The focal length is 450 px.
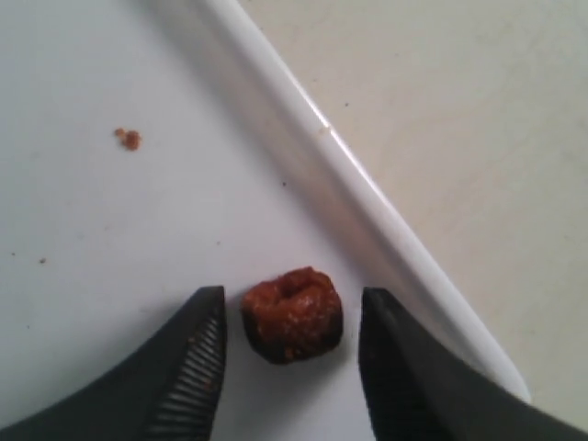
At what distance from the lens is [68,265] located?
0.129 metres

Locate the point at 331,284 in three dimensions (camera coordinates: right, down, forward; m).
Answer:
(0.010, 0.023, 0.121)

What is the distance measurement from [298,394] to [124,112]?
9.5 centimetres

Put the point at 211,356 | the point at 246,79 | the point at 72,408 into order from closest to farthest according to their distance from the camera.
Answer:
the point at 72,408, the point at 211,356, the point at 246,79

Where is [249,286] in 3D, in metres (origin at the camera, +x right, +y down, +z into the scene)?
(-0.013, 0.025, 0.131)

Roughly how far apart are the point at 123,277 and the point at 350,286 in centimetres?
6.5

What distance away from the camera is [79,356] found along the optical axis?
132 mm

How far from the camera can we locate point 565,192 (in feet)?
0.429

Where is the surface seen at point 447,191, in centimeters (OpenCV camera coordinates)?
(4.4, -0.2, 13.0)

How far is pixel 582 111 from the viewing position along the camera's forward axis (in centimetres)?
12.8

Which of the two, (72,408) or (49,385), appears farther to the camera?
(49,385)

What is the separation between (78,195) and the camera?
126 mm

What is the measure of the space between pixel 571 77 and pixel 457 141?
36 mm

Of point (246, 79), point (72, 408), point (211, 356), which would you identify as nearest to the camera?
point (72, 408)

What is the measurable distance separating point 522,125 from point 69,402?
0.126 m

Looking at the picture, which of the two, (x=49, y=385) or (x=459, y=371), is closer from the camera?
(x=459, y=371)

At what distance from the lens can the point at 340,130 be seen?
0.126 meters

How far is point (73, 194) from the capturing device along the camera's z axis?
0.414 ft

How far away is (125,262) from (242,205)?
0.121ft

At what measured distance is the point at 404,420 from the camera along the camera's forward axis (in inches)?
3.22

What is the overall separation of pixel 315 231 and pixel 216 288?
0.033 metres

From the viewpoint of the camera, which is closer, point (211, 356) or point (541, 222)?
point (211, 356)

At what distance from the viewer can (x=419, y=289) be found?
13.0 cm
